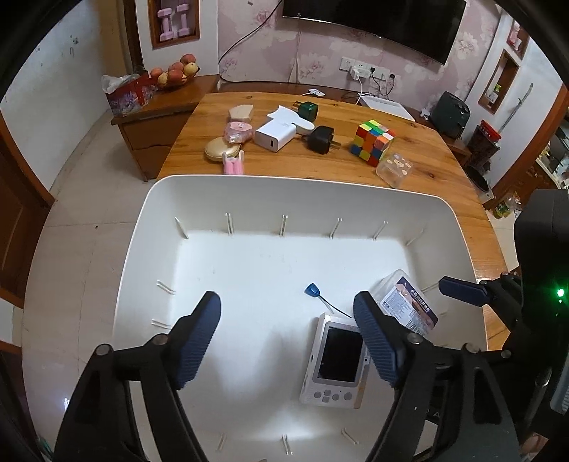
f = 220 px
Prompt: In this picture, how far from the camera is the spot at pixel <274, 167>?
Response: 306 millimetres

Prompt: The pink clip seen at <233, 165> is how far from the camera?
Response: 275 millimetres

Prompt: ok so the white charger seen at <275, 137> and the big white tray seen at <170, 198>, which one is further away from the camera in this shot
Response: the white charger

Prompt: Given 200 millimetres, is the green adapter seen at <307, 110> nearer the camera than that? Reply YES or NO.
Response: NO

